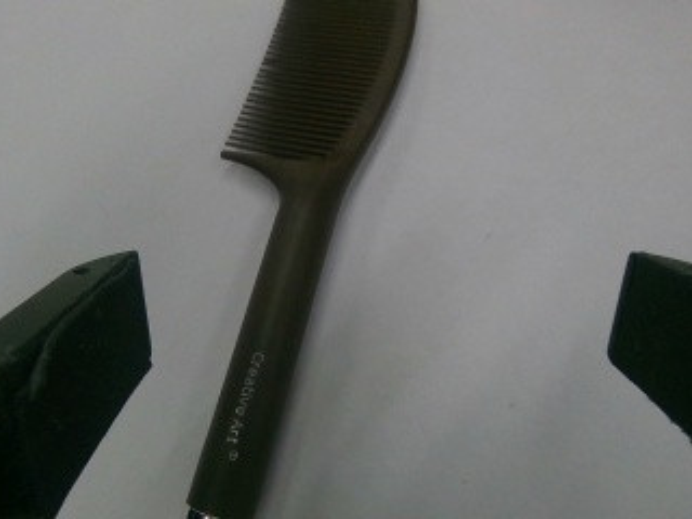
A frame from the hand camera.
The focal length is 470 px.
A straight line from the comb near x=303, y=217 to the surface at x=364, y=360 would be 4.9 centimeters long.
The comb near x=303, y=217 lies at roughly 14.7 centimeters from the camera.
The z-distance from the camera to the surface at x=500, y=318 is 15.0 centimeters.
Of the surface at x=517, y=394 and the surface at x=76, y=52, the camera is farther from the surface at x=76, y=52.
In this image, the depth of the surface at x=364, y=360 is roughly 15.0 centimeters.
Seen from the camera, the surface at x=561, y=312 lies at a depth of 15.0 centimeters.
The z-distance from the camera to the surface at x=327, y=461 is 14.3 centimeters.
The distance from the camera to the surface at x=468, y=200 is 16.0 centimeters.
